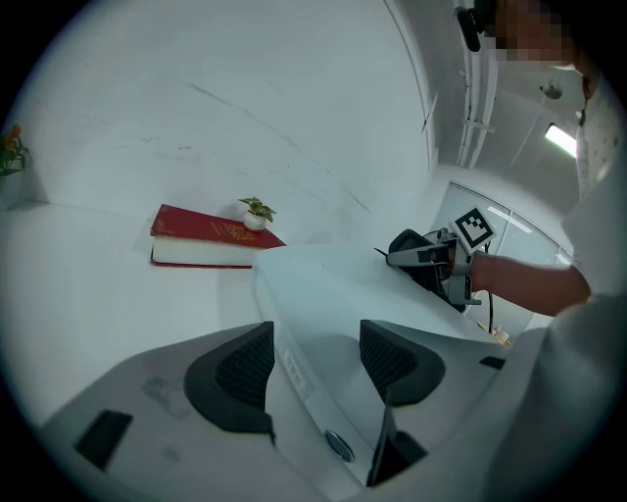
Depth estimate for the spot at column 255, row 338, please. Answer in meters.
0.068
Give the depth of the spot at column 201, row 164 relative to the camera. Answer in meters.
0.256
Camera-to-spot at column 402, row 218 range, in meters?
1.468
